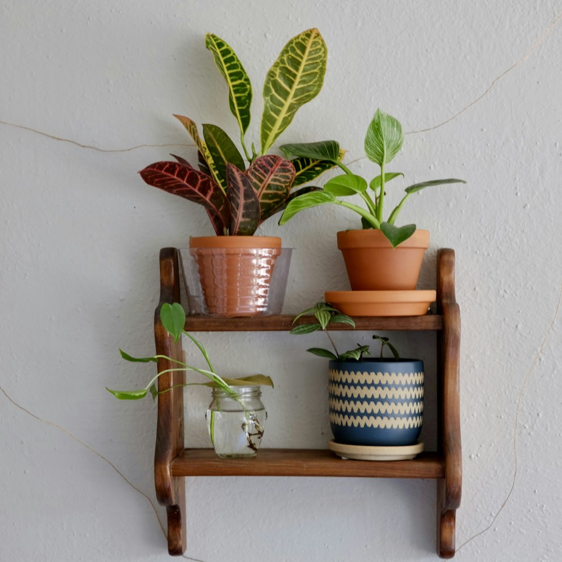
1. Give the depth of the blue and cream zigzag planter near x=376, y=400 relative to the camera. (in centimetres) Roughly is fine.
Approximately 116 cm.
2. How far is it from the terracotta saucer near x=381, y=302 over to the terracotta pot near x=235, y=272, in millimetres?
~181 mm
